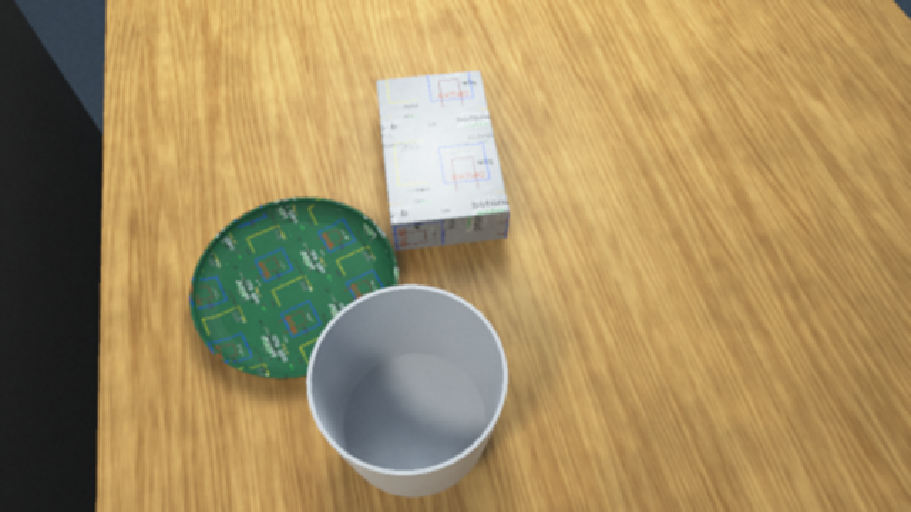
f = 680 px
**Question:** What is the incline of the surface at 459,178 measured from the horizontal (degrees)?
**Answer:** 0

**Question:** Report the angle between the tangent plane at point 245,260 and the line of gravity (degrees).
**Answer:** 90

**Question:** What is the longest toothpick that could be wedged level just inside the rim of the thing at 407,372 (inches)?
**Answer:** 5.7

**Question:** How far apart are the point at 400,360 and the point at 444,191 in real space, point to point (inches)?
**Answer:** 6.9

